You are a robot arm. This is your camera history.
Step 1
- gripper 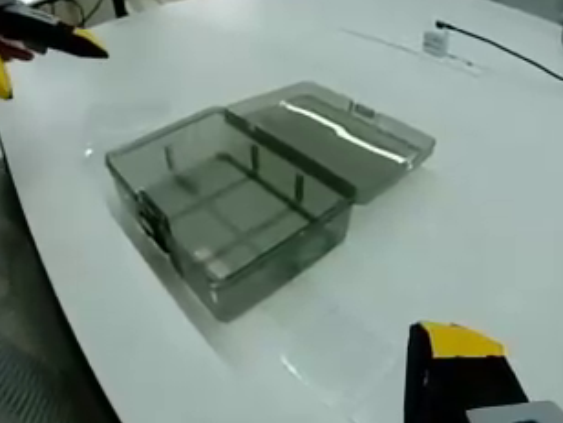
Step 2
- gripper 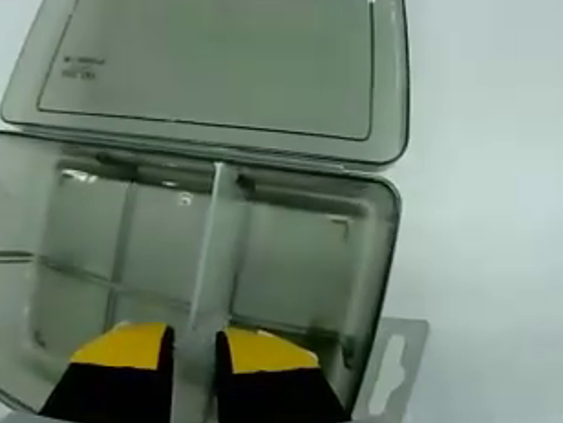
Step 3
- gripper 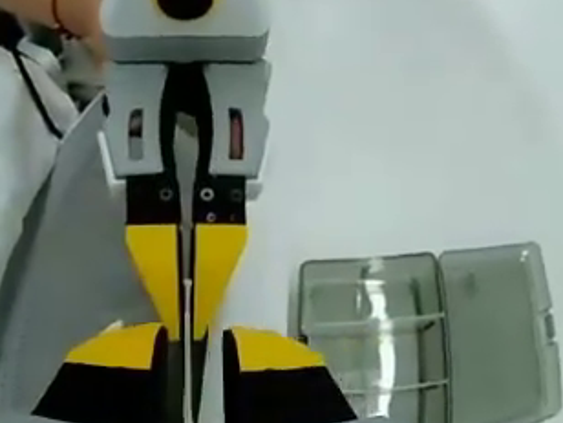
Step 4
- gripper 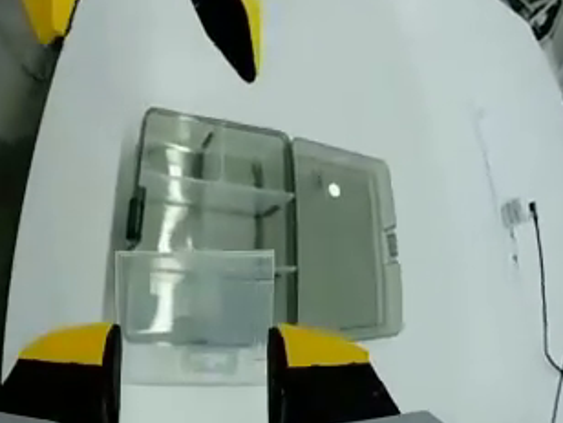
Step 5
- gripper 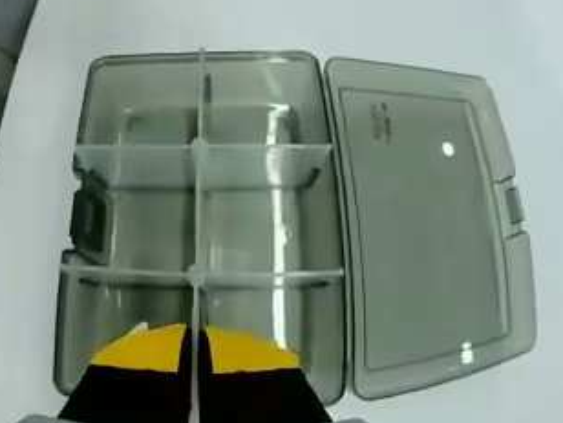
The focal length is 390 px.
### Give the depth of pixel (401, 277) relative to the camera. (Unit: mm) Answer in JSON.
{"estimate_mm": 180}

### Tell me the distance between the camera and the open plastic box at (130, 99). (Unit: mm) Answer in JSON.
{"estimate_mm": 200}

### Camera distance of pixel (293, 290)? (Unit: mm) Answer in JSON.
{"estimate_mm": 198}

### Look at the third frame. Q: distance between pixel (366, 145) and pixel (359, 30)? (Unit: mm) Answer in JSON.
{"estimate_mm": 229}

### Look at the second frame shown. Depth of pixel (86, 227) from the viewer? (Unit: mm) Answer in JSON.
{"estimate_mm": 167}

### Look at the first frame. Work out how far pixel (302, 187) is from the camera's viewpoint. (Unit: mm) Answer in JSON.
{"estimate_mm": 299}

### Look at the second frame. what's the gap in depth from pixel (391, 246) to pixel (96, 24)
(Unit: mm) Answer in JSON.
{"estimate_mm": 38}

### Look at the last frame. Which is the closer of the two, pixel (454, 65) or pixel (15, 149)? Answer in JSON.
{"estimate": "pixel (15, 149)"}

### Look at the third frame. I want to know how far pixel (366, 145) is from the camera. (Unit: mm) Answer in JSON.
{"estimate_mm": 431}

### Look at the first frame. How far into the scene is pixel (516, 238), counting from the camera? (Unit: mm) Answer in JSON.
{"estimate_mm": 279}

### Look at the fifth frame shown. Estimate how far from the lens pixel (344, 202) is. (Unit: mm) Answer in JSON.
{"estimate_mm": 173}

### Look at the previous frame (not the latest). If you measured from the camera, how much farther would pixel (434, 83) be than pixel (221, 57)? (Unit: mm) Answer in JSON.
{"estimate_mm": 165}

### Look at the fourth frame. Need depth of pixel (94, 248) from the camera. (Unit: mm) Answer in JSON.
{"estimate_mm": 259}

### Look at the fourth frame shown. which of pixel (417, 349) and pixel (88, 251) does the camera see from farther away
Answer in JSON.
{"estimate": "pixel (417, 349)"}

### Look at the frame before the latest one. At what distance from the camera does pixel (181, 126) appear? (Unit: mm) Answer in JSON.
{"estimate_mm": 281}

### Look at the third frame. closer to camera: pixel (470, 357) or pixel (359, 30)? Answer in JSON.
{"estimate": "pixel (470, 357)"}

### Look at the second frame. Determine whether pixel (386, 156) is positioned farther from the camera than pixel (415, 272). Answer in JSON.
{"estimate": false}

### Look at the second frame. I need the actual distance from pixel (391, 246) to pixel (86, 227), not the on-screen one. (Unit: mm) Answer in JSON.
{"estimate_mm": 137}

